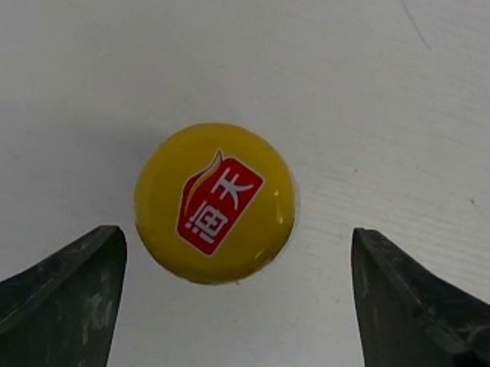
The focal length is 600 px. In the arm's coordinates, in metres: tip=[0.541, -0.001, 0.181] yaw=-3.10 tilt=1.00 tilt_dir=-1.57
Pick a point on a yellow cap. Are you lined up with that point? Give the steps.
Yellow cap: at (215, 201)
Spot straight below the gripper: (235, 241)
Error right in the picture ≈ -0.005 m
Error up in the picture ≈ 0.008 m
Picture right, in the arm's axes = (cos(yaw), sin(yaw)) = (cos(-3.10), sin(-3.10)) = (-0.999, -0.042)
Picture up, in the arm's axes = (-sin(yaw), cos(yaw)) = (0.042, -0.999)
Move = error right * picture right + error up * picture up = -0.005 * (-0.999, -0.042) + 0.008 * (0.042, -0.999) = (0.005, -0.008) m
New position = tip + move = (0.541, -0.001) + (0.005, -0.008) = (0.546, -0.009) m
Distance to move = sqrt(0.005^2 + (-0.008)^2) = 0.009 m
Lined up (within 0.02 m)? 0.009 < 0.02, so yes
